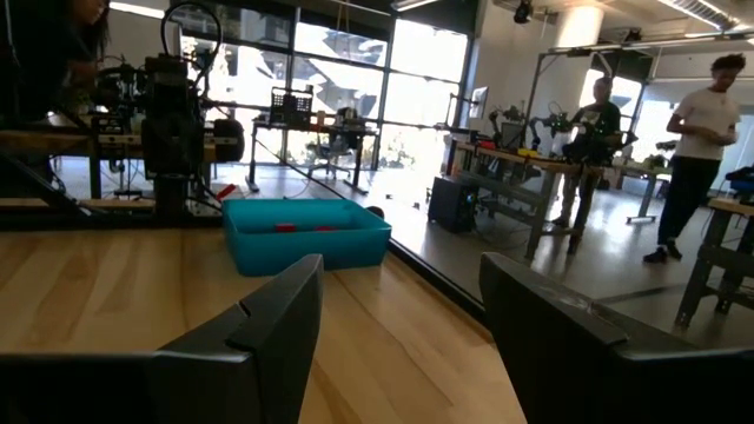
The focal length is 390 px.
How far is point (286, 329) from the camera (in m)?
0.071
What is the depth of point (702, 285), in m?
2.332
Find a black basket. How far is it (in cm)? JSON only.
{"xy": [291, 100], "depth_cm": 391.8}
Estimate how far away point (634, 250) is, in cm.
382.4
